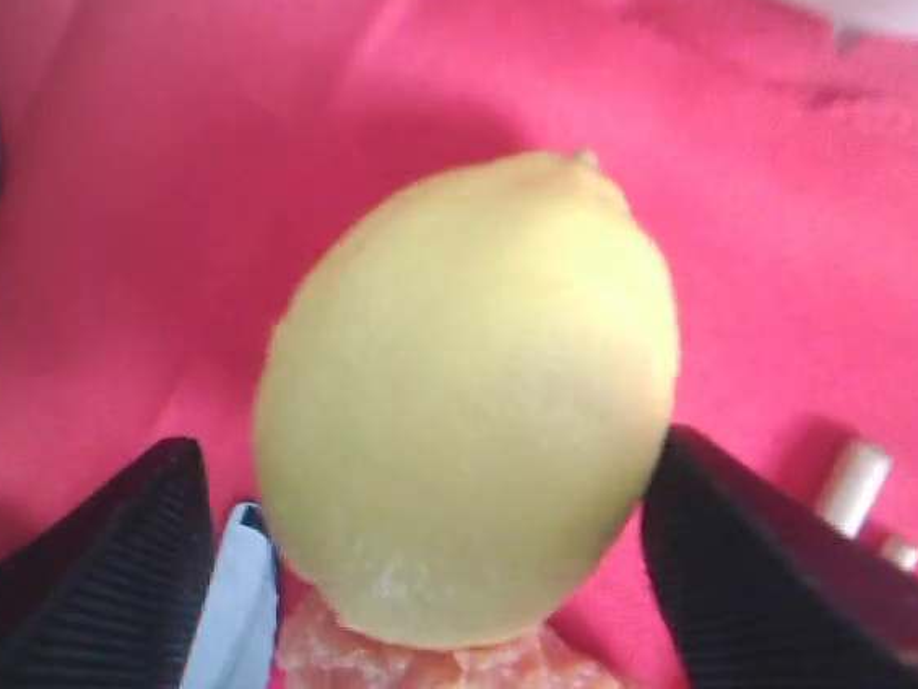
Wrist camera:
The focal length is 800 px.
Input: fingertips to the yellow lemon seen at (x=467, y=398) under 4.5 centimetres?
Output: Yes.
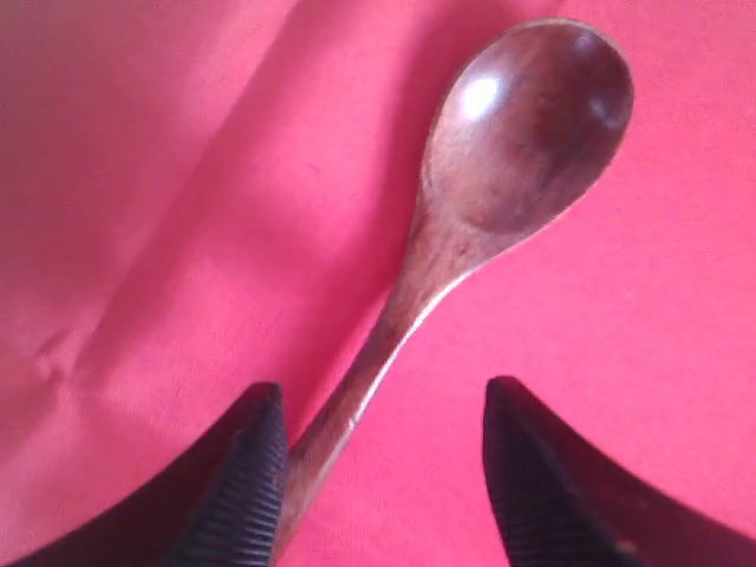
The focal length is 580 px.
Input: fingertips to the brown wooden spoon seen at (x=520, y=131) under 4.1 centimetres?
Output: No.
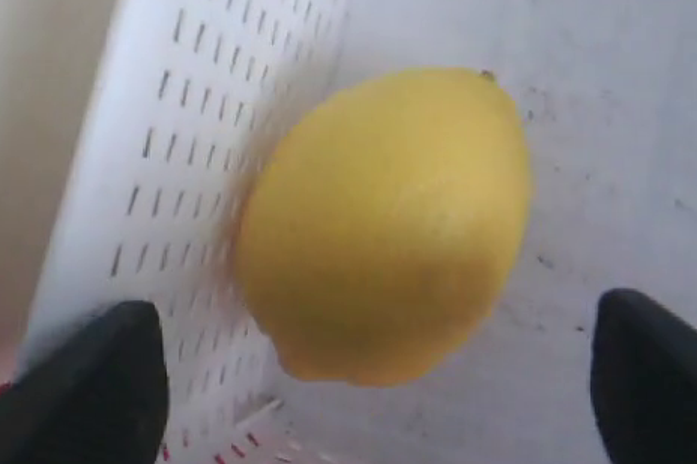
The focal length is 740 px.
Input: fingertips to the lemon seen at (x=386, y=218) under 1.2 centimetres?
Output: No.
